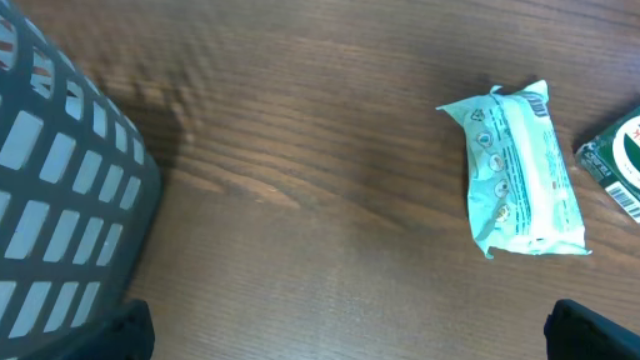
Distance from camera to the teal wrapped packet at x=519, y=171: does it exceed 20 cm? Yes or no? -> yes
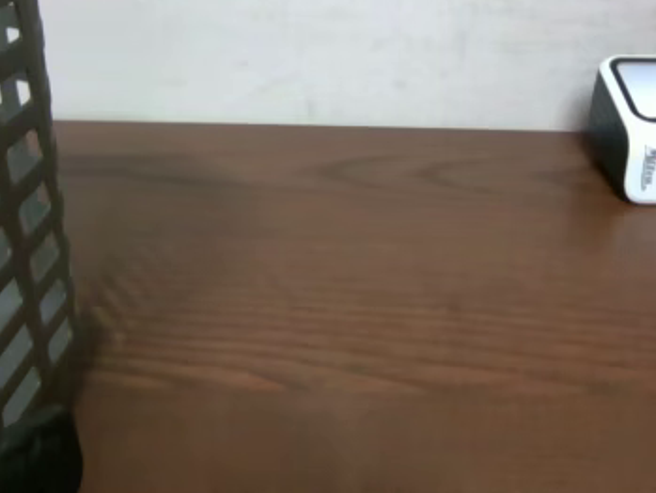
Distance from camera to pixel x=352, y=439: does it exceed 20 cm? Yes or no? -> yes
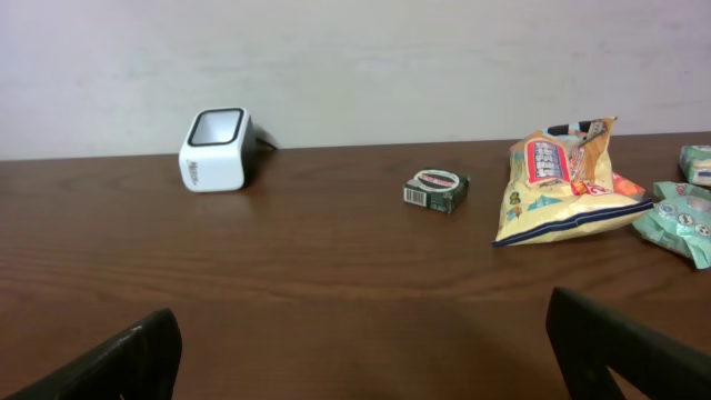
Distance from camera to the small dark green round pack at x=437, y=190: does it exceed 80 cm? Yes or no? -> no
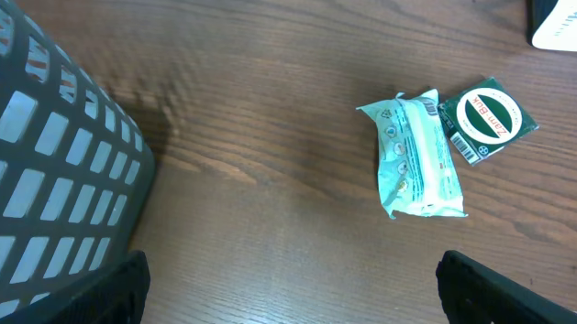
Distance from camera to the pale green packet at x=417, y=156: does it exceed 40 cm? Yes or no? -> no
